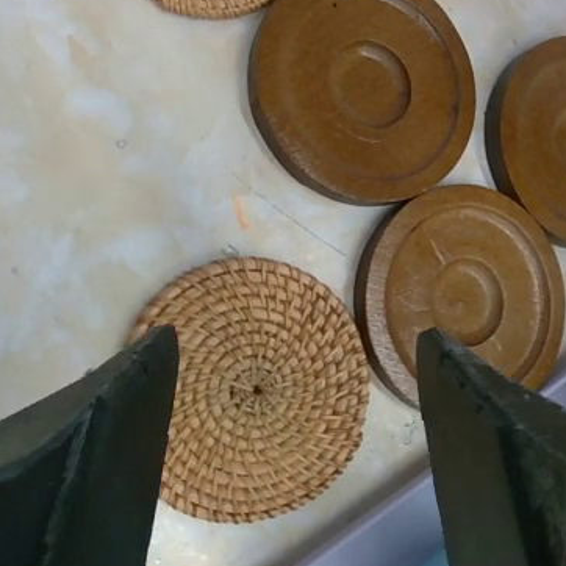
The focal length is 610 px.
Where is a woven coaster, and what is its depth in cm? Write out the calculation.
Location: (274, 374)
Edges: (230, 260), (280, 513)
Span in the image = √((280 - 230)² + (513 - 260)²) = 258 px
Physical span ≈ 10.7 cm
Depth = focal length × physical span / span in the image = 610 × 10.7 / 258 = 25.3 cm
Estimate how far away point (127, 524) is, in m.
0.108
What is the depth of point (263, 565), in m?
0.250
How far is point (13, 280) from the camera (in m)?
0.225
